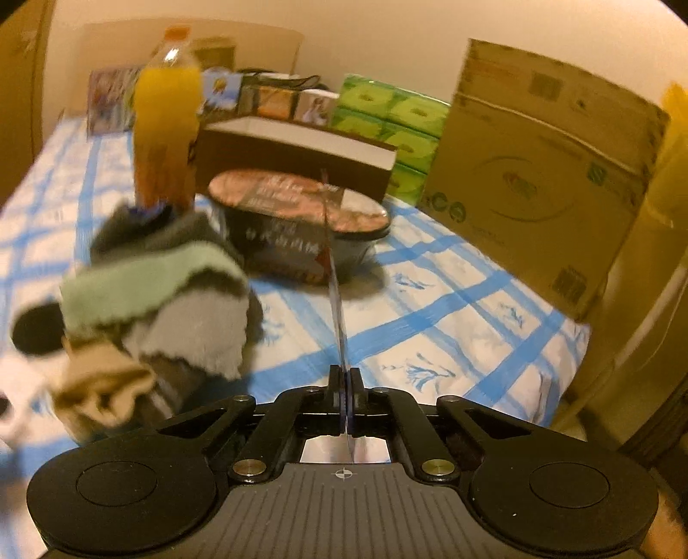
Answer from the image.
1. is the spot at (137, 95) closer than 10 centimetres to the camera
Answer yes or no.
no
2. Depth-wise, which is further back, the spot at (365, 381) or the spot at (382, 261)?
the spot at (382, 261)
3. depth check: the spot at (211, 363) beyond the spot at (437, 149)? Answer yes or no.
no
